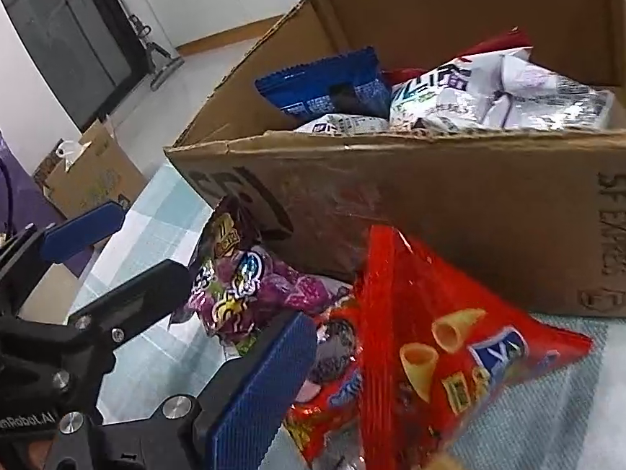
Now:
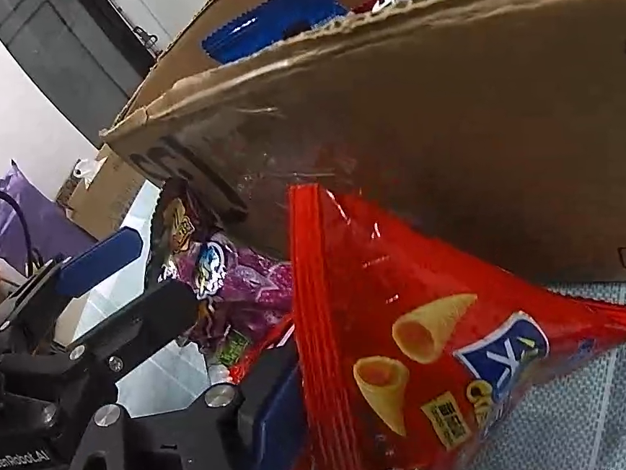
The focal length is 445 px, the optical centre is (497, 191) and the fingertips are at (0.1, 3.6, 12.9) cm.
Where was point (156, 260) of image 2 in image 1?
[198, 261]
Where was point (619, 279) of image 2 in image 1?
[577, 313]
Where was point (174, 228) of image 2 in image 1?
[219, 237]
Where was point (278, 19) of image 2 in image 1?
[325, 75]
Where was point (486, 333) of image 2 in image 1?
[490, 337]
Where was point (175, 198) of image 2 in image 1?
[225, 213]
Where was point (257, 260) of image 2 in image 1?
[288, 270]
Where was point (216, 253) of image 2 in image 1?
[255, 261]
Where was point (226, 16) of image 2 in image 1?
[278, 63]
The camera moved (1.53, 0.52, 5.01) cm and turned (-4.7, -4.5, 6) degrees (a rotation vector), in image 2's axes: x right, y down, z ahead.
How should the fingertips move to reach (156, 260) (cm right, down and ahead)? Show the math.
In image 1: (198, 261)
Lens distortion: too large to triangulate
Depth ≈ 13.8 cm
Right of the camera ≈ -13.7 cm
Down from the camera ≈ 2.8 cm
From the fingertips = (right, down, depth) - fingertips = (-13.7, 2.8, 13.8) - (0.1, 3.6, 12.9) = (-13.8, -0.8, 0.9) cm
Would the fingertips close on that exact spot? no
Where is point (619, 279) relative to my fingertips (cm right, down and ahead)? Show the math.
In image 1: (577, 313)
Lens distortion: too large to triangulate
Depth ≈ 13.5 cm
Right of the camera ≈ 3.8 cm
Down from the camera ≈ 2.8 cm
From the fingertips = (right, down, depth) - fingertips = (3.8, 2.8, 13.5) - (0.1, 3.6, 12.9) = (3.7, -0.8, 0.6) cm
Would the fingertips close on that exact spot? maybe
